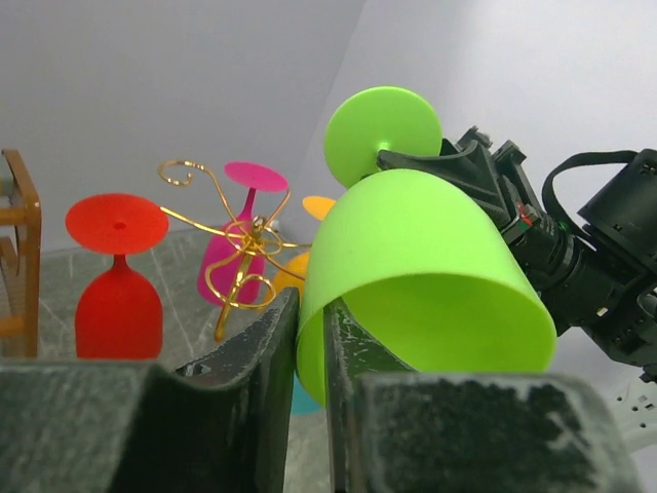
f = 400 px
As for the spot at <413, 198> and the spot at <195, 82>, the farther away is the spot at <195, 82>.
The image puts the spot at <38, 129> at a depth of 59.8 cm.
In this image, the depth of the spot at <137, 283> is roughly 37.1 cm.
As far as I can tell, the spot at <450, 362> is 16.7 cm from the camera.
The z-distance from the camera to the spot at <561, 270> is 26.6 cm.
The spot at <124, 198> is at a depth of 33.9 cm.
